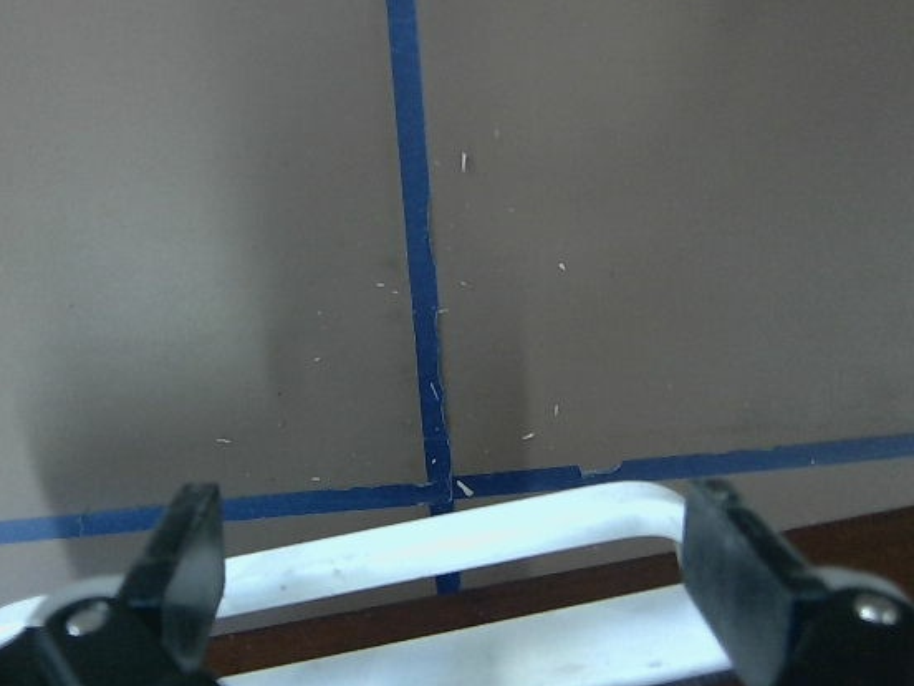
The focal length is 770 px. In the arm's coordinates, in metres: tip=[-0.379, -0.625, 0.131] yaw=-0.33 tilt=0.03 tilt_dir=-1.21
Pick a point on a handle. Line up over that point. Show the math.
Handle: at (401, 554)
Going straight down, the gripper lands at: (429, 326)
Gap right in the picture ≈ -0.011 m
Gap up in the picture ≈ -0.021 m
Picture right, in the arm's axes = (cos(yaw), sin(yaw)) = (cos(-0.33), sin(-0.33)) = (0.946, -0.324)
Picture up, in the arm's axes = (-sin(yaw), cos(yaw)) = (0.324, 0.946)
Move = gap right · picture right + gap up · picture up = -0.011 · (0.946, -0.324) + (-0.021) · (0.324, 0.946) = (-0.017, -0.016) m
Target = tip + move = (-0.379, -0.625) + (-0.017, -0.016) = (-0.396, -0.641) m
Length of the move = √((-0.017)² + (-0.016)²) = 0.023 m
Lined up to begin with (within 0.02 m)? 0.023 ≥ 0.02, so no
